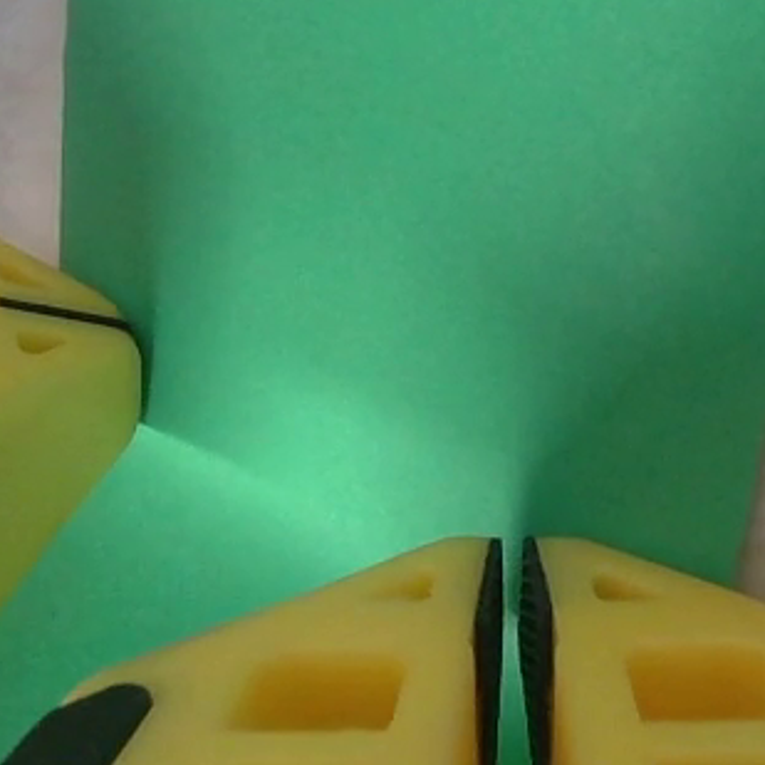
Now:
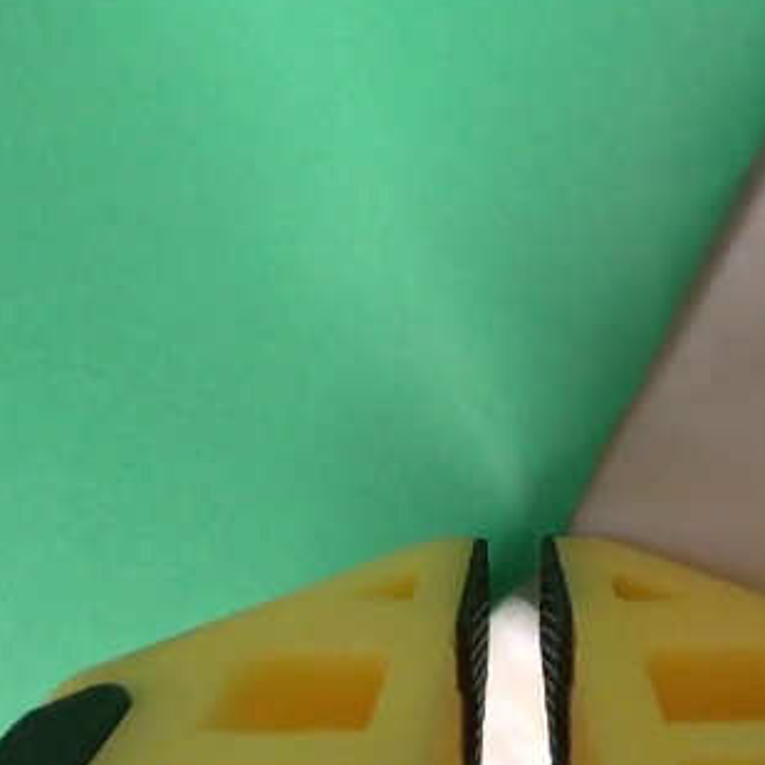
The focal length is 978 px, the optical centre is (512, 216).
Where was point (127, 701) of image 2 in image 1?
on the gripper
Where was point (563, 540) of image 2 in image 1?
on the gripper
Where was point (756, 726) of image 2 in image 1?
on the gripper
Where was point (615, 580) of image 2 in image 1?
on the gripper
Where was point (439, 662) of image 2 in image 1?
on the gripper
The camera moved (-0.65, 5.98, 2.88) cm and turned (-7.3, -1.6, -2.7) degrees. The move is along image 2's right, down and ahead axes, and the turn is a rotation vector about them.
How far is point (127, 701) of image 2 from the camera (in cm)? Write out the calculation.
Same point in image 1: it moves with the camera, so can't triangulate
Estimated depth ≈ 6.2 cm
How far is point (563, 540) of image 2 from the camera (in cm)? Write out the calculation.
Same point in image 1: it moves with the camera, so can't triangulate
Estimated depth ≈ 8.7 cm
